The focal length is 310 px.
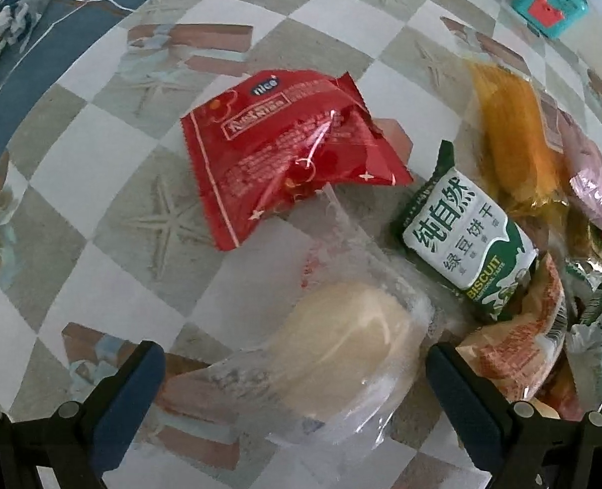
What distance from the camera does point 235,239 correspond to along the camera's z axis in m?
0.108

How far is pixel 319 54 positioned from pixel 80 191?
0.158 meters

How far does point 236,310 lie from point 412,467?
0.124m

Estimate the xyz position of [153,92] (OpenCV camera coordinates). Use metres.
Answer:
(-0.084, -0.089, 0.148)

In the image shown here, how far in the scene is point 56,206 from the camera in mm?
129

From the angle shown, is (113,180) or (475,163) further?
(475,163)

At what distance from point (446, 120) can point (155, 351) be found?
0.636 ft

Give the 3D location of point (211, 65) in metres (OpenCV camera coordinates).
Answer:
(-0.052, -0.106, 0.155)

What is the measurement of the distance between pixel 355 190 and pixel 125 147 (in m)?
0.122

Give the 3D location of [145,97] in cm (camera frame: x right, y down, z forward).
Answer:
(-8.8, -8.5, 14.6)

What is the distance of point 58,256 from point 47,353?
52 mm

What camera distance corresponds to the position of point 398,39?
0.175 m

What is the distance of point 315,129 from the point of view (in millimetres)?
112

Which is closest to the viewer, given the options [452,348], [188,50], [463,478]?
[452,348]

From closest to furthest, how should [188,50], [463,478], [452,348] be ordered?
[452,348] → [463,478] → [188,50]

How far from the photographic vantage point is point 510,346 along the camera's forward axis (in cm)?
10.8

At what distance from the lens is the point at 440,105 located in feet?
0.545

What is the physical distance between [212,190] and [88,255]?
0.252 ft

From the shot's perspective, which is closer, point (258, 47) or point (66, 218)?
point (66, 218)

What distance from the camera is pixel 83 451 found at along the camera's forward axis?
0.148ft

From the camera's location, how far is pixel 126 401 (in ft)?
0.234

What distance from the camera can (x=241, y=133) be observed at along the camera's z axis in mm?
111
